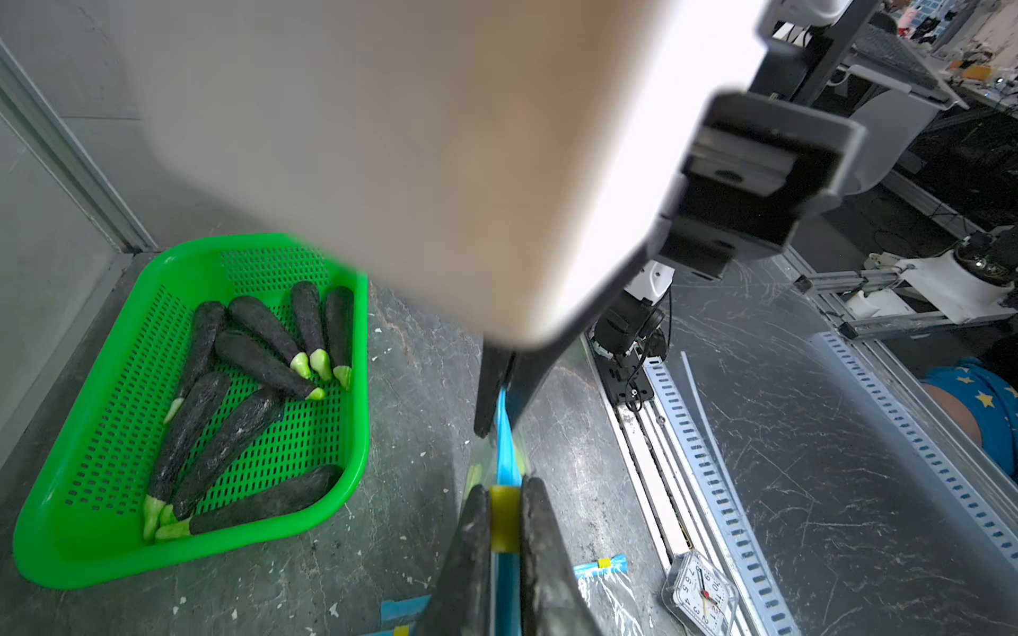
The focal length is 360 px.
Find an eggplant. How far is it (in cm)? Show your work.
Location: (249, 310)
Edge pixels: (234, 298), (308, 362)
Size in the image = sqrt((308 - 234)^2 + (362 - 298)^2) = 98 px
Actual size ≈ 14.0 cm
Distance = focal length * actual size / size in the image = 360 * 14.0 / 98 = 51.4 cm
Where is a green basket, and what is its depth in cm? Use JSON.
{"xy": [125, 387], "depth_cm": 38.5}
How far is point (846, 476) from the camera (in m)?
0.49
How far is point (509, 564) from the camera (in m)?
0.08
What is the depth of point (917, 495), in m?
0.48
